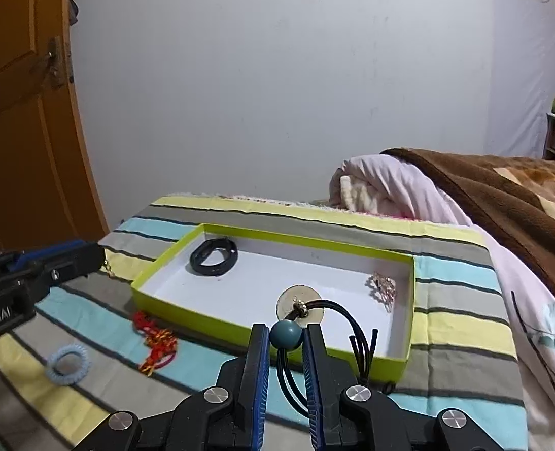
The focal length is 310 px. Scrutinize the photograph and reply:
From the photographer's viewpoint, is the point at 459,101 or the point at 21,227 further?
the point at 459,101

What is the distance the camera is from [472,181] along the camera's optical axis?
590 mm

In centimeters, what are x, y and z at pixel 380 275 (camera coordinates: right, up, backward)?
(11.7, -5.5, -33.9)

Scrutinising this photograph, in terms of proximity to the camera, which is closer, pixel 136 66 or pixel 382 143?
pixel 136 66

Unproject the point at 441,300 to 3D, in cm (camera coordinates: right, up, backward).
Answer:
(17.8, -7.8, -29.7)

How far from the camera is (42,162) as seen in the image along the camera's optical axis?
2.944 ft

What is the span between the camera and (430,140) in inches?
57.85

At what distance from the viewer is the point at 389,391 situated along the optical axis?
0.701ft

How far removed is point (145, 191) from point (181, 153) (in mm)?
254

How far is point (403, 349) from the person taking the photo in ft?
0.769

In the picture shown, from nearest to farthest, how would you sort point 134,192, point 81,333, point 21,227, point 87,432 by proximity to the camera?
1. point 87,432
2. point 81,333
3. point 21,227
4. point 134,192

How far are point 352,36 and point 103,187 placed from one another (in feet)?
4.358

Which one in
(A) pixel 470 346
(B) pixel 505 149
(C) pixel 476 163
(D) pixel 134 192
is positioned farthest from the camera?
(B) pixel 505 149

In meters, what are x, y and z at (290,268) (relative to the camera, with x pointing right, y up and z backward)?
(0.015, -0.052, -0.370)

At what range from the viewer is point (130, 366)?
248mm

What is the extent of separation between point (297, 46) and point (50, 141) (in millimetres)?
1035

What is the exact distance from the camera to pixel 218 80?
47.09 inches

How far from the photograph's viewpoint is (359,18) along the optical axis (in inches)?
44.78

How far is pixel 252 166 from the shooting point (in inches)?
55.06

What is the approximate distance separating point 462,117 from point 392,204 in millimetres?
1234

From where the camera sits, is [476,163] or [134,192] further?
[134,192]

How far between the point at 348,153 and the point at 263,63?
57.5 centimetres

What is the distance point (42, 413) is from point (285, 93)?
4.367 feet
